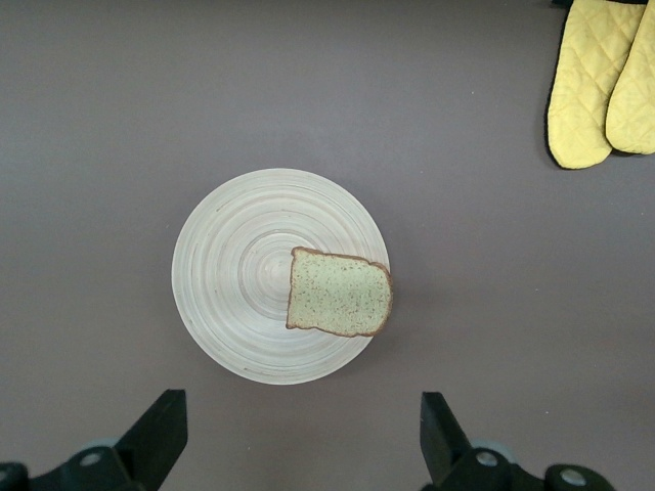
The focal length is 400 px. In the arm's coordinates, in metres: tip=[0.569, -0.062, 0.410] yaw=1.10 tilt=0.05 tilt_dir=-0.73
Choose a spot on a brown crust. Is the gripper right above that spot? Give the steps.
Brown crust: at (310, 251)
Spot straight below the gripper: (326, 258)
Offset right in the picture ≈ -0.022 m
Offset up in the picture ≈ 0.009 m
Picture right, in the arm's axes = (cos(yaw), sin(yaw)) = (cos(1.10), sin(1.10)) = (0.454, 0.891)
Picture up, in the arm's axes = (-sin(yaw), cos(yaw)) = (-0.891, 0.454)
Move = offset right × picture right + offset up × picture up = -0.022 × (0.454, 0.891) + 0.009 × (-0.891, 0.454) = (-0.018, -0.016) m
Goal = tip + move = (0.569, -0.062) + (-0.018, -0.016) = (0.551, -0.078) m
Length of the move = √((-0.018)² + (-0.016)²) = 0.024 m
Lined up (within 0.02 m)? 0.024 ≥ 0.02, so no
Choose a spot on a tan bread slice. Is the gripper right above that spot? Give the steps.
Tan bread slice: at (340, 296)
Spot straight below the gripper: (326, 258)
Offset right in the picture ≈ 0.017 m
Offset up in the picture ≈ -0.051 m
Picture right, in the arm's axes = (cos(yaw), sin(yaw)) = (cos(1.10), sin(1.10)) = (0.454, 0.891)
Picture up, in the arm's axes = (-sin(yaw), cos(yaw)) = (-0.891, 0.454)
Move = offset right × picture right + offset up × picture up = 0.017 × (0.454, 0.891) + (-0.051) × (-0.891, 0.454) = (0.053, -0.008) m
Goal = tip + move = (0.569, -0.062) + (0.053, -0.008) = (0.622, -0.070) m
Length of the move = √(0.053² + (-0.008)²) = 0.054 m
Lined up (within 0.02 m)? 0.054 ≥ 0.02, so no
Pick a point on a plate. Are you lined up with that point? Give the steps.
Plate: at (237, 239)
Spot straight below the gripper: (326, 258)
Offset right in the picture ≈ -0.125 m
Offset up in the picture ≈ 0.026 m
Picture right, in the arm's axes = (cos(yaw), sin(yaw)) = (cos(1.10), sin(1.10)) = (0.454, 0.891)
Picture up, in the arm's axes = (-sin(yaw), cos(yaw)) = (-0.891, 0.454)
Move = offset right × picture right + offset up × picture up = -0.125 × (0.454, 0.891) + 0.026 × (-0.891, 0.454) = (-0.080, -0.100) m
Goal = tip + move = (0.569, -0.062) + (-0.080, -0.100) = (0.489, -0.162) m
Length of the move = √((-0.080)² + (-0.100)²) = 0.128 m
Lined up (within 0.02 m)? 0.128 ≥ 0.02, so no
